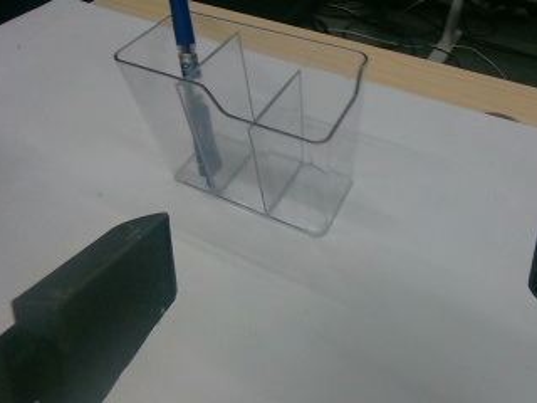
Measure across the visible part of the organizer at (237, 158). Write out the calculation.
Physical span ≈ 11.3 cm
Edge pixels: (215, 196), (255, 27)
Apparent span = √((255 - 215)² + (196 - 27)²) = 174 px
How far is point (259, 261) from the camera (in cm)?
23.1
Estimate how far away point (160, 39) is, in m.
0.216
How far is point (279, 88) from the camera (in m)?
0.231
